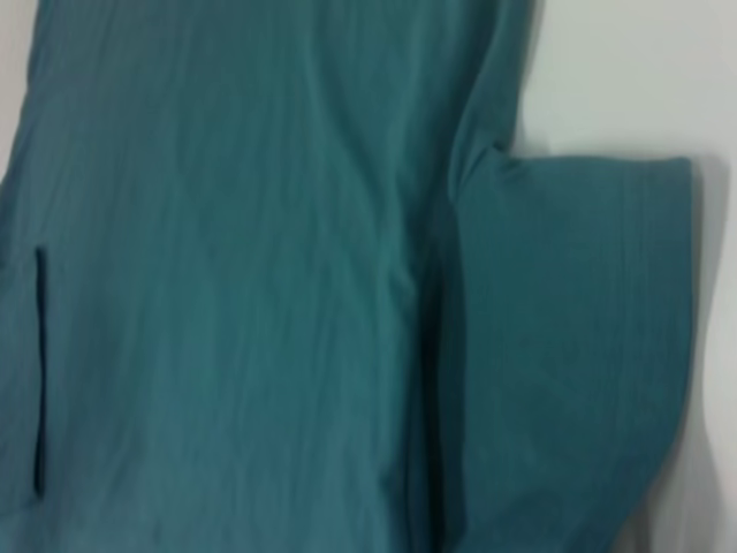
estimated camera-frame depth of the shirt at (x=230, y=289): 37 centimetres
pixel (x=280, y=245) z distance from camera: 35 centimetres
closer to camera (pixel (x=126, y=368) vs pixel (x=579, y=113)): pixel (x=579, y=113)
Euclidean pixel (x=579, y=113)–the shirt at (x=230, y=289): 20 centimetres
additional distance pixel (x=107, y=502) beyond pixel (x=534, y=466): 17 centimetres
